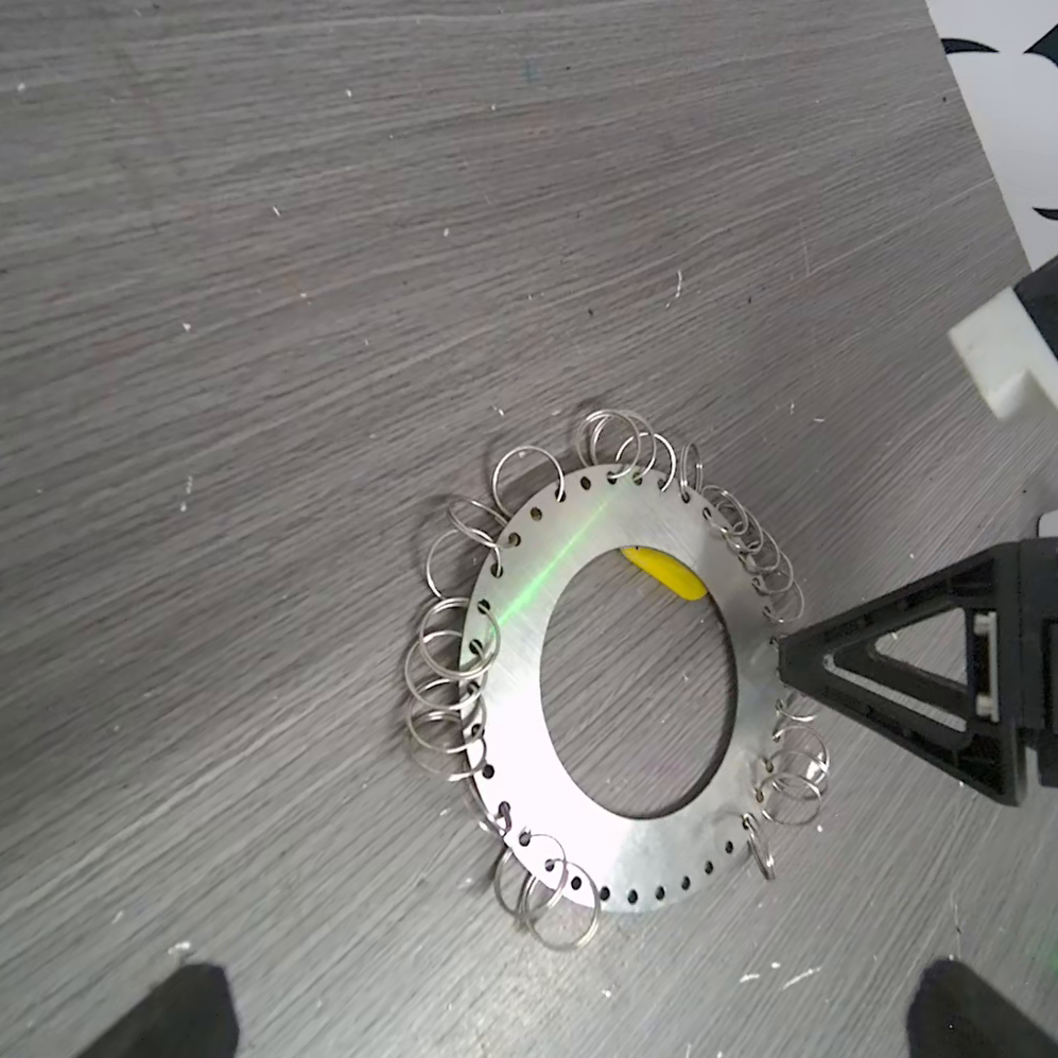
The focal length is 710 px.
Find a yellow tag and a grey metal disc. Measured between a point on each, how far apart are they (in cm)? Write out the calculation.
Yellow tag: at (655, 560), depth: about 25.9 cm
Grey metal disc: at (655, 861), depth: about 23.7 cm
Offset across the image: about 9.5 cm
Depth offset = 25.9 - 23.7 = 2.2 cm
Distance = sqrt(offset across the image^2 + depth offset^2) = sqrt(9.5^2 + 2.2^2) = 9.8 cm
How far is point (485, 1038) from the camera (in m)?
0.20
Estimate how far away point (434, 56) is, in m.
0.24
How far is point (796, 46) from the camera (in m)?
0.37
